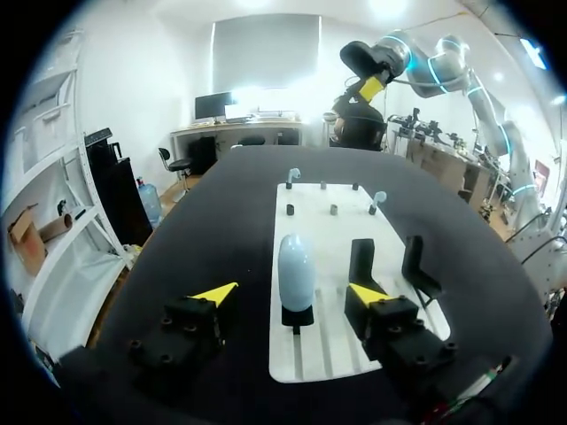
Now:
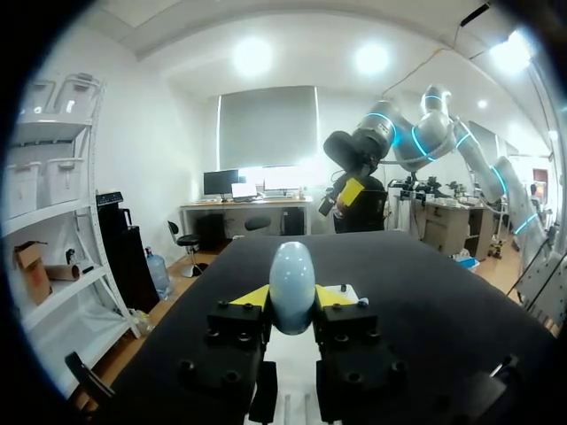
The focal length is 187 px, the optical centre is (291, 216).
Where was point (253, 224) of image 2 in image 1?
[247, 142]
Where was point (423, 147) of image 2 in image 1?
[438, 76]
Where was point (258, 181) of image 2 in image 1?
[252, 102]
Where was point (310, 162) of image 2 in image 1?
[309, 85]
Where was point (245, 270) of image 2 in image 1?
[249, 172]
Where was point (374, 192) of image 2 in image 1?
[374, 121]
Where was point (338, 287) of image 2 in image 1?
[349, 188]
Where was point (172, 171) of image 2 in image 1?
[162, 99]
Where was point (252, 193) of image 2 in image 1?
[246, 115]
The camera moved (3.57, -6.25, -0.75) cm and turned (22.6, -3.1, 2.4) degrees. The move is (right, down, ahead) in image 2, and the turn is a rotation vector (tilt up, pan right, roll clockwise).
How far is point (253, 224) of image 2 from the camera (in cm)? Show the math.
Match in image 1: (247, 142)
Lens distortion: too large to triangulate
Depth ≈ 183.1 cm
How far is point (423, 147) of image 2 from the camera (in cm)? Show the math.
Match in image 1: (438, 76)
Lens distortion: too large to triangulate
Depth ≈ 32.5 cm
